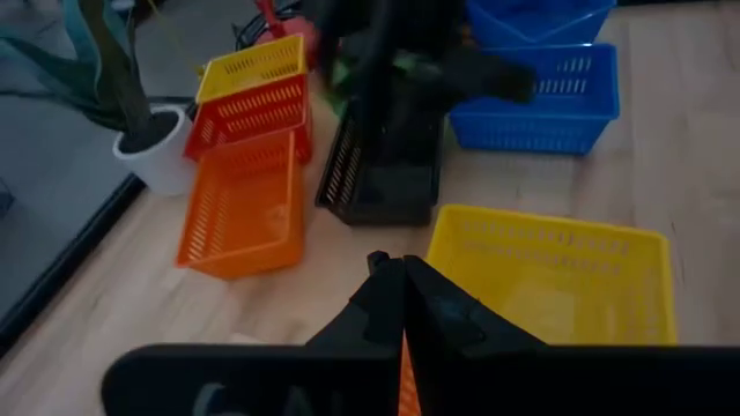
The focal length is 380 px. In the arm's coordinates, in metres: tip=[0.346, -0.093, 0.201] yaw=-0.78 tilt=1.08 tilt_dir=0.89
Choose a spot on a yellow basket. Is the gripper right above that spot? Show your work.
Yellow basket: pixel (571, 276)
Spot straight below the gripper: below the picture
Gap right in the picture ≈ 0.115 m
Gap up in the picture ≈ 0.103 m
Picture right, in the arm's axes = (cos(yaw), sin(yaw)) = (cos(-0.78), sin(-0.78)) = (0.711, -0.703)
Picture up, in the arm's axes = (-sin(yaw), cos(yaw)) = (0.703, 0.711)
Move = gap right · picture right + gap up · picture up = 0.115 · (0.711, -0.703) + 0.103 · (0.703, 0.711) = (0.154, -0.008) m
Goal = tip + move = (0.346, -0.093) + (0.154, -0.008) = (0.500, -0.101) m
Length of the move = √(0.154² + (-0.008)²) = 0.154 m
Lined up (within 0.02 m)? 0.154 ≥ 0.02, so no
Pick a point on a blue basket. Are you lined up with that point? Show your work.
Blue basket: pixel (556, 125)
Spot straight below the gripper: below the picture
Gap right in the picture ≈ 0.136 m
Gap up in the picture ≈ 0.233 m
Picture right, in the arm's axes = (cos(yaw), sin(yaw)) = (cos(-0.78), sin(-0.78)) = (0.711, -0.703)
Picture up, in the arm's axes = (-sin(yaw), cos(yaw)) = (0.703, 0.711)
Move = gap right · picture right + gap up · picture up = 0.136 · (0.711, -0.703) + 0.233 · (0.703, 0.711) = (0.260, 0.070) m
Goal = tip + move = (0.346, -0.093) + (0.260, 0.070) = (0.606, -0.023) m
Length of the move = √(0.260² + 0.070²) = 0.269 m
Lined up (within 0.02 m)? 0.269 ≥ 0.02, so no
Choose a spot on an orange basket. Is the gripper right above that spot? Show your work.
Orange basket: pixel (243, 231)
Spot straight below the gripper: below the picture
Gap right in the picture ≈ -0.200 m
Gap up in the picture ≈ 0.204 m
Picture right, in the arm's axes = (cos(yaw), sin(yaw)) = (cos(-0.78), sin(-0.78)) = (0.711, -0.703)
Picture up, in the arm's axes = (-sin(yaw), cos(yaw)) = (0.703, 0.711)
Move = gap right · picture right + gap up · picture up = -0.200 · (0.711, -0.703) + 0.204 · (0.703, 0.711) = (0.001, 0.286) m
Goal = tip + move = (0.346, -0.093) + (0.001, 0.286) = (0.347, 0.193) m
Length of the move = √(0.001² + 0.286²) = 0.286 m
Lined up (within 0.02 m)? 0.286 ≥ 0.02, so no
